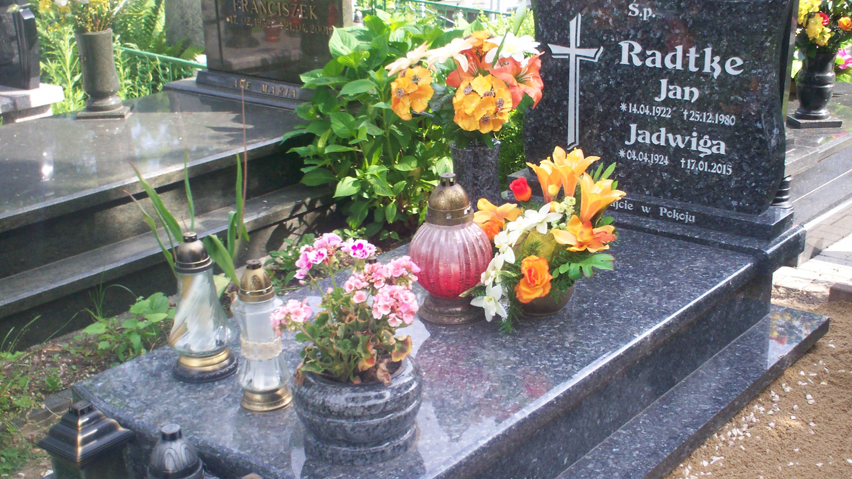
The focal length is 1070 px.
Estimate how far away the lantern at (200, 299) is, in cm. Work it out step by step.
Edge pixels: (189, 231), (204, 381)
Real size: about 32.5 cm
Size in pixels = sqrt((204 - 189)^2 + (381 - 231)^2) = 151 px
Distance = focal length * real size / size in pixels = 1070 * 32.5 / 151 = 230.3 cm
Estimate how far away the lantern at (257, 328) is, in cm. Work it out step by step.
Edge pixels: (252, 259), (267, 411)
Real size: about 30.7 cm
Size in pixels = sqrt((267 - 252)^2 + (411 - 259)^2) = 153 px
Distance = focal length * real size / size in pixels = 1070 * 30.7 / 153 = 214.7 cm
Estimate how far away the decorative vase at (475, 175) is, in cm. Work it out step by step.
Edge pixels: (475, 144), (475, 208)
Real size: about 18.7 cm
Size in pixels = 208 - 144 = 64 px
Distance = focal length * real size / size in pixels = 1070 * 18.7 / 64 = 312.6 cm
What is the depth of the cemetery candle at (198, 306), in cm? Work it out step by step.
Edge pixels: (190, 231), (205, 382)
Real size: about 32.4 cm
Size in pixels = sqrt((205 - 190)^2 + (382 - 231)^2) = 152 px
Distance = focal length * real size / size in pixels = 1070 * 32.4 / 152 = 228.1 cm
